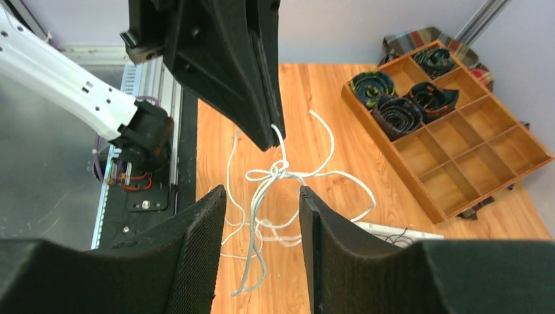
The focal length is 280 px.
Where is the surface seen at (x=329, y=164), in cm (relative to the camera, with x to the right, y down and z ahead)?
(11.3, 1.9, 58.5)

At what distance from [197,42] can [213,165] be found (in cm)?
41.2

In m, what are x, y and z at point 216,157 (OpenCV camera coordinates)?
(-0.116, 0.004, 0.565)

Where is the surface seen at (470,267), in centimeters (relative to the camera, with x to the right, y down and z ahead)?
(2.2, 1.3, 3.2)

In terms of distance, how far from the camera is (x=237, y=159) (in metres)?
0.567

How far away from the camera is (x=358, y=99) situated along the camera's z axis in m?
0.610

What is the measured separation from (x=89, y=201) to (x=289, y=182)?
365 millimetres

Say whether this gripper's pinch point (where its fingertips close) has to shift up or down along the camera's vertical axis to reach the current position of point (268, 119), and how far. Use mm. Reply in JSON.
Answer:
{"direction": "up", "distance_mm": 42}

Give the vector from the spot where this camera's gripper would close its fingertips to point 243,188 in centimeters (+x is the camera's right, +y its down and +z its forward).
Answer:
(-5.4, 4.3, 39.2)

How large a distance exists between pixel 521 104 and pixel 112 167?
0.865m

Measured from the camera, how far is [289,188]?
0.551 meters

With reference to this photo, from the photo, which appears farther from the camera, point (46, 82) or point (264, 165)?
point (264, 165)

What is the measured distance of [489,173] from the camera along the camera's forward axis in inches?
22.64

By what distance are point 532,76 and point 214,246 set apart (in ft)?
2.514

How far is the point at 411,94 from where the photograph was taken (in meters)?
0.582

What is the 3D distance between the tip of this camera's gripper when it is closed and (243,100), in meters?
0.058

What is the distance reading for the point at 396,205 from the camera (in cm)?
55.9

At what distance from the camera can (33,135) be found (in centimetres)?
54.3

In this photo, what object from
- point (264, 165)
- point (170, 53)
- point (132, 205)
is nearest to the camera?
point (170, 53)

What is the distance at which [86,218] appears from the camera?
482mm

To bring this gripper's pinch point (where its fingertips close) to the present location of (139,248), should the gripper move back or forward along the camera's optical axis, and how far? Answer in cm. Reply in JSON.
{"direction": "back", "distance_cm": 8.3}

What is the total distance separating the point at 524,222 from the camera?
22.54 inches

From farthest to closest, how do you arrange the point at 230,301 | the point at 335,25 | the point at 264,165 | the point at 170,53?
the point at 335,25 > the point at 264,165 > the point at 230,301 > the point at 170,53

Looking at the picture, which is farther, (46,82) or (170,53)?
(46,82)

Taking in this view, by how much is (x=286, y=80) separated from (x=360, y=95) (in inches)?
7.07

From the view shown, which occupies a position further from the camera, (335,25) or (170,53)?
(335,25)

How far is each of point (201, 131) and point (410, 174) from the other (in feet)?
1.404
